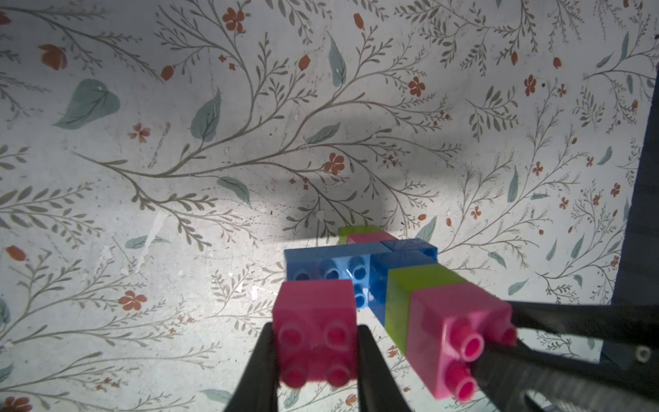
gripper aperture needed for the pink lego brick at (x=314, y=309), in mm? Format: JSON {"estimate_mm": 30}
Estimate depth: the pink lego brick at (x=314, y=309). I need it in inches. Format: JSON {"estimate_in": 3.3}
